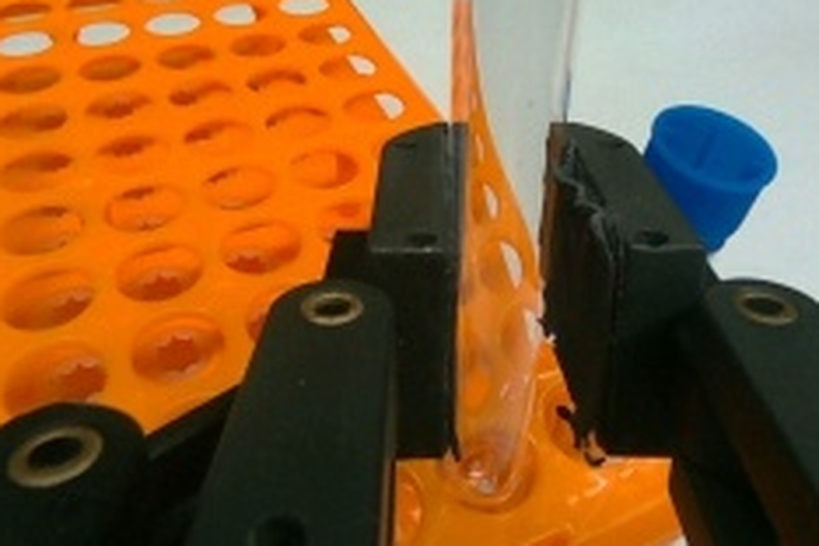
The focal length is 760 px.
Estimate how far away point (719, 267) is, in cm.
24.7
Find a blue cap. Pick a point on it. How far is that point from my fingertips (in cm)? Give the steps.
Where the fingertips would meet: at (495, 216), depth ≈ 11.4 cm
Blue cap: at (712, 159), depth ≈ 9.8 cm
Forward = object depth - fingertip depth = 9.8 - 11.4 = -1.6 cm
Right of the fingertips ≈ 2.7 cm
Down from the fingertips ≈ -0.8 cm
Total distance = sqrt(forward^2 + right^2 + down^2) = sqrt((-1.6)^2 + 2.7^2 + (-0.8)^2) = 3.2 cm
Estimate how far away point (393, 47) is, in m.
0.34
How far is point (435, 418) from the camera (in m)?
0.08
